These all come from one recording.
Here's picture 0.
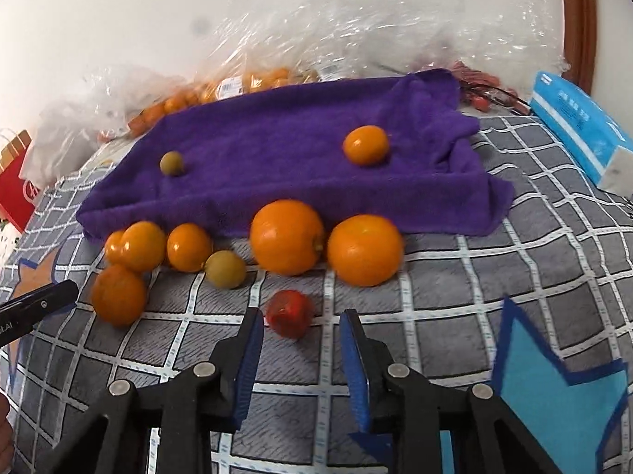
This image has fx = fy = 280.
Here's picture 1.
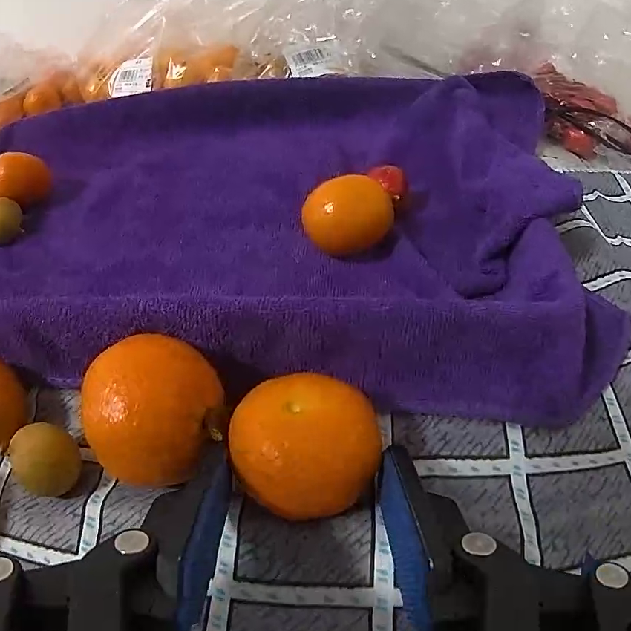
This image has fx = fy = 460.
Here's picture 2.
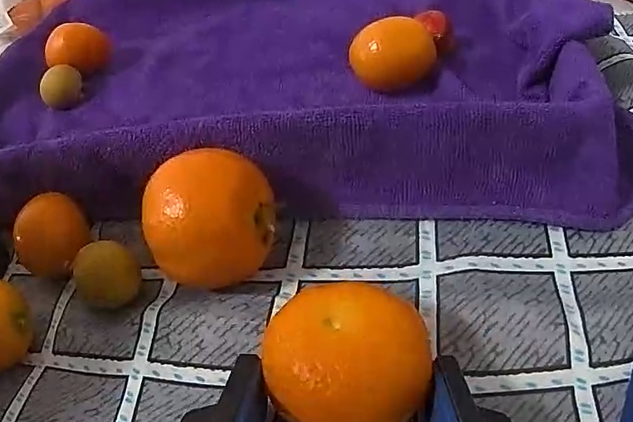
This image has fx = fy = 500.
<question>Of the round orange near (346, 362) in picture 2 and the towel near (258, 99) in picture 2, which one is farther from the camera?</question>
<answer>towel</answer>
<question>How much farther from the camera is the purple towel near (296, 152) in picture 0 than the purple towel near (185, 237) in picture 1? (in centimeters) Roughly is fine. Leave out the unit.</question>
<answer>5</answer>
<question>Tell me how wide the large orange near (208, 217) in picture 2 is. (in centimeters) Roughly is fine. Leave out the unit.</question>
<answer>4</answer>
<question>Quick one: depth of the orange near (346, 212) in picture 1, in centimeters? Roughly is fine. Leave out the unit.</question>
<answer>17</answer>
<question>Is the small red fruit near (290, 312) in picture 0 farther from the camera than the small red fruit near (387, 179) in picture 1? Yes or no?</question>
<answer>no</answer>
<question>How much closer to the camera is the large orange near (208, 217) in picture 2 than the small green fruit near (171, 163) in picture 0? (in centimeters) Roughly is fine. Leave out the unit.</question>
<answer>12</answer>
